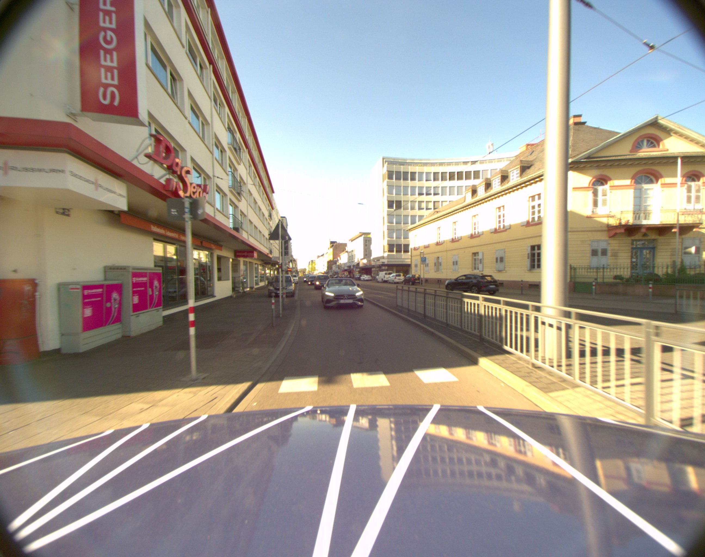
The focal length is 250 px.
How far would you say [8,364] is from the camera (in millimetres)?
4144

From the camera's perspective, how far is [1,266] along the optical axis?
14.4 ft

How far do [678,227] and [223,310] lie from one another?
27.6 m

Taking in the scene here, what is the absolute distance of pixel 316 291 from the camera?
80.5 feet

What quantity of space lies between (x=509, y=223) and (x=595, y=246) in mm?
6430

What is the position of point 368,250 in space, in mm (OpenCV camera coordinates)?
(4438, -9335, 74691)

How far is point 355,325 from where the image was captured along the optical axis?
26.9ft

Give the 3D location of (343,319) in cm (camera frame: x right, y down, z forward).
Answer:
(-41, 144, 927)

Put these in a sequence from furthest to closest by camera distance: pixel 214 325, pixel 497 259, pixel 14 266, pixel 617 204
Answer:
1. pixel 497 259
2. pixel 617 204
3. pixel 214 325
4. pixel 14 266

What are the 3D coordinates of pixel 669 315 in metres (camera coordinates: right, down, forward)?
(11.78, 1.29, 9.24)

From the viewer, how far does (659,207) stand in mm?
16746

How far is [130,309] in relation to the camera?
237 inches

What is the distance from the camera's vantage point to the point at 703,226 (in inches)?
649

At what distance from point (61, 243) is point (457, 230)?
104 ft

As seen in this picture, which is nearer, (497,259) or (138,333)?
(138,333)

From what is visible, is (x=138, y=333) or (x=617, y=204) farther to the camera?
(x=617, y=204)

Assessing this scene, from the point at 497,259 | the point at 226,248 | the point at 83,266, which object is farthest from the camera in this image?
the point at 497,259

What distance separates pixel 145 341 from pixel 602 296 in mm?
22776

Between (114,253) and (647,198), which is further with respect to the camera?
(647,198)

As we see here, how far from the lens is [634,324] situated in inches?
296

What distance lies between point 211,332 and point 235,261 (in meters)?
13.2

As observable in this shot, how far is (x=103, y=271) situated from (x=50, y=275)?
4.18 ft

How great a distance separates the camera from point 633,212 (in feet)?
55.6
